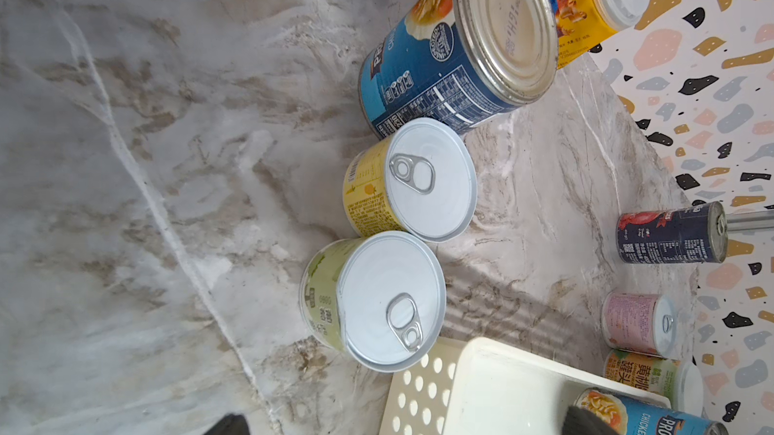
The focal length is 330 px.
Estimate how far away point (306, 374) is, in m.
0.22
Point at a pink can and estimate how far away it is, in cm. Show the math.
Position in the image: (638, 317)
Edges: (601, 321), (675, 326)
Size in pixels = √((675 - 601)² + (326 - 321)²) = 74 px
Real size ≈ 9.5 cm
Distance = focal length · real size / size in pixels = 330 · 9.5 / 74 = 42.4 cm
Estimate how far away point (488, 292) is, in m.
0.32
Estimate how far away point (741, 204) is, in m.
0.69
